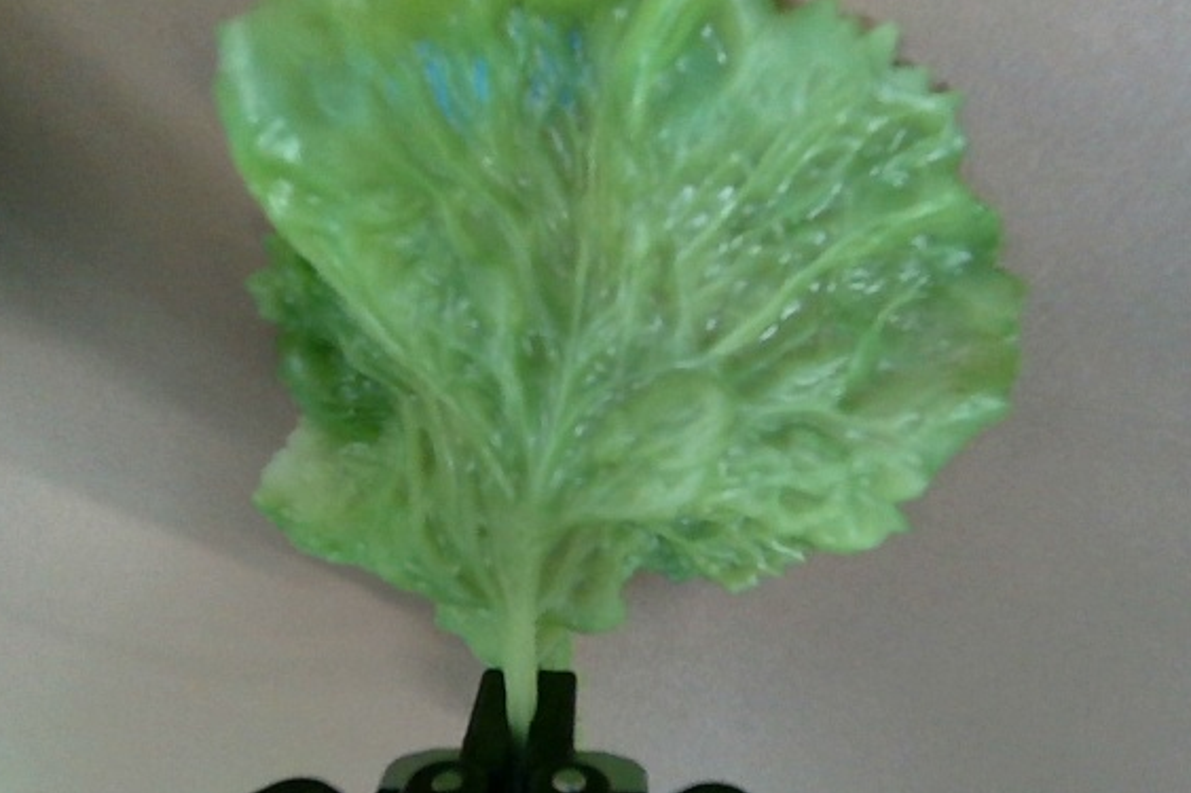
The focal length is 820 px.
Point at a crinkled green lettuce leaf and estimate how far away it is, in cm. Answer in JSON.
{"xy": [635, 288], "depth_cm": 11.0}
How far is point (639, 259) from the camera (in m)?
0.11
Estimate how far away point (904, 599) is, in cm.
14.2
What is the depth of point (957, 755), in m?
0.16
